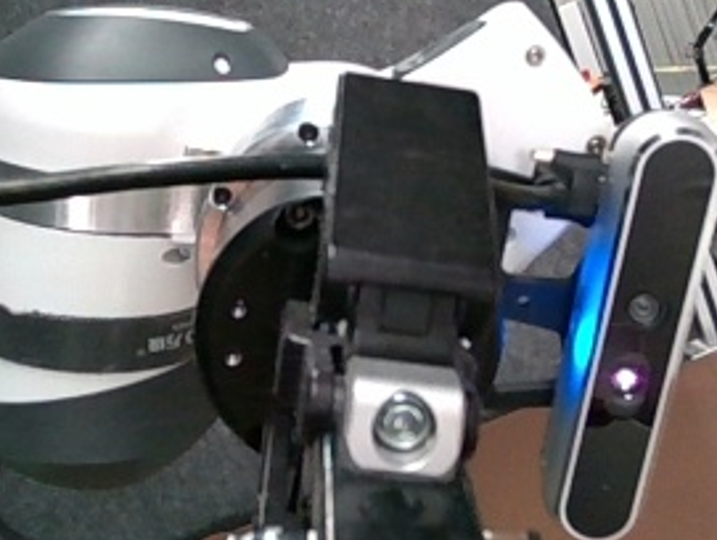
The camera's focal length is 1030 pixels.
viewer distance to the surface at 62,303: 32.2 centimeters
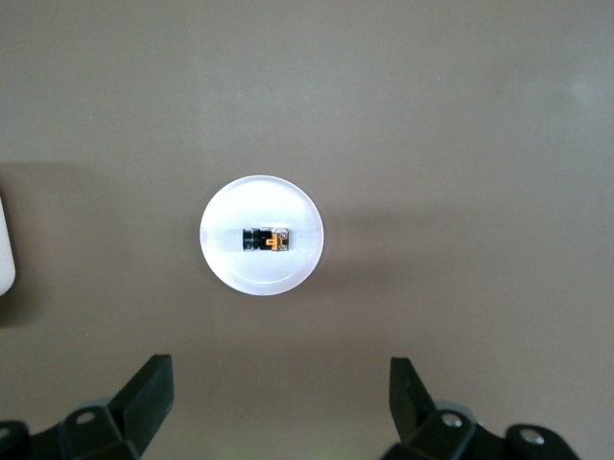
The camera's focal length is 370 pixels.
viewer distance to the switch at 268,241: 53.8 centimeters
